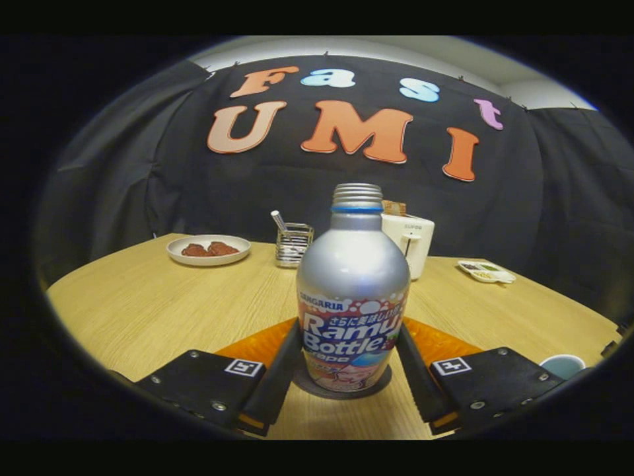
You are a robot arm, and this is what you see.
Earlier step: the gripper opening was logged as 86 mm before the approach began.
Q: Please compute the straight-line distance between the surface at (296,186) and the surface at (168,260).
A: approx. 514 mm
Q: how far away is the bottle at pixel (352,291) from the camera in this shot
A: approx. 100 mm
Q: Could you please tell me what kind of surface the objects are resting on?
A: A light wooden table.
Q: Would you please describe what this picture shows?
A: A fisheye view shows a two-fingered gripper at a silver Ramu Bottle, with a plate of food, a white appliance and other items behind it, and colourful letters reading "Fast UMI" on a black curtain.
Q: Estimate the extra distance from the camera to the surface at (424,223) compared with the surface at (341,376).
A: approx. 295 mm
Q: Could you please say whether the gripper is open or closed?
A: The gripper's fingers are open, with the bottle between them.
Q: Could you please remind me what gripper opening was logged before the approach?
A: The logged gripper opening was 86 mm.
